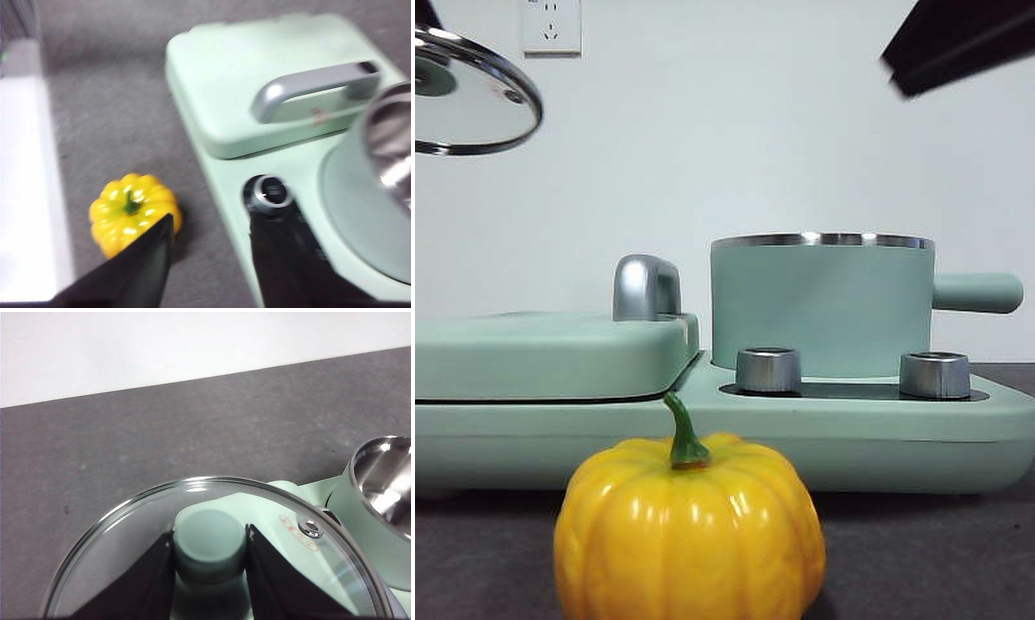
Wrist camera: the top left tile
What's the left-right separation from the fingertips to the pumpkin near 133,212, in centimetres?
6.8 centimetres left or so.
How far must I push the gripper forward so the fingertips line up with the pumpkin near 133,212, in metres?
About 0.115 metres, forward only.
